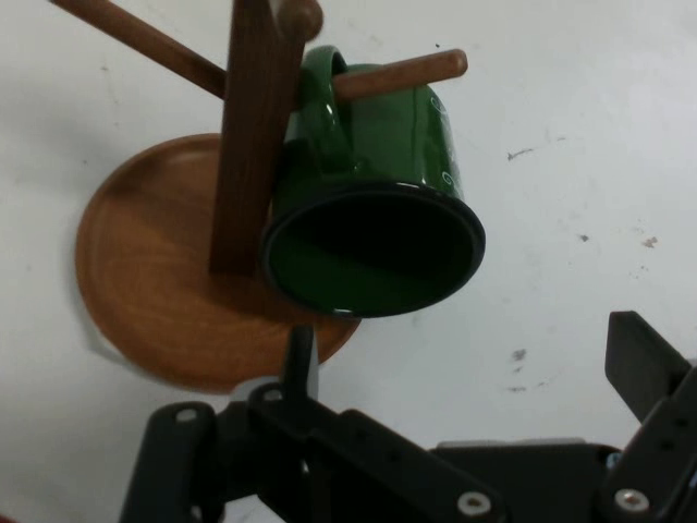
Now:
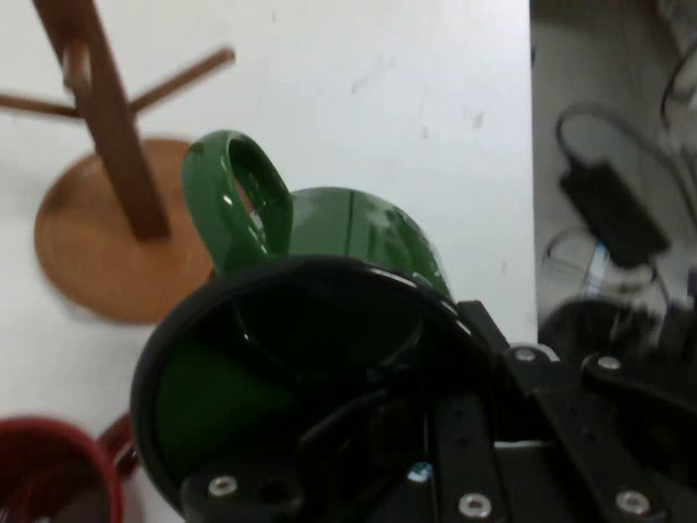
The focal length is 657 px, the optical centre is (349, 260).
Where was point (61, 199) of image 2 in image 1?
[130, 186]
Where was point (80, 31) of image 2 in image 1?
out of view
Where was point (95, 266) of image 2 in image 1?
[145, 286]
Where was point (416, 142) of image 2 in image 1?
[570, 248]
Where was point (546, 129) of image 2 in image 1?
hidden
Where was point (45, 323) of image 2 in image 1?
[54, 339]
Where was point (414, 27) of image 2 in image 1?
[591, 113]
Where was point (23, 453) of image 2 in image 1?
out of view
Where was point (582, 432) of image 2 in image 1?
on the gripper
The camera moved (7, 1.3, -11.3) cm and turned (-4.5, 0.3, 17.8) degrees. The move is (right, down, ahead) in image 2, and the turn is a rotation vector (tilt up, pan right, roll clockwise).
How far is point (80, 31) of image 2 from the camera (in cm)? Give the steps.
In image 1: out of view, so can't triangulate
Estimated depth ≈ 27.5 cm
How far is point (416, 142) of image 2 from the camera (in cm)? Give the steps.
In image 1: (570, 248)
Lens distortion: small
With the camera's turn undone = (570, 248) rotated by (4.5, -0.3, -17.8) degrees = (546, 130)
Parallax in x = 546 - 416 = 130 px
Pixels from centre = 546 - 349 = 197 px
Depth = (focal length * move right - pixels from centre * move ahead) / parallax = (657 * 7 - 197 * (-11.3)) / 130 = (4599 - (-2226.1)) / 130 = 6825.1 / 130 = 52.5 cm
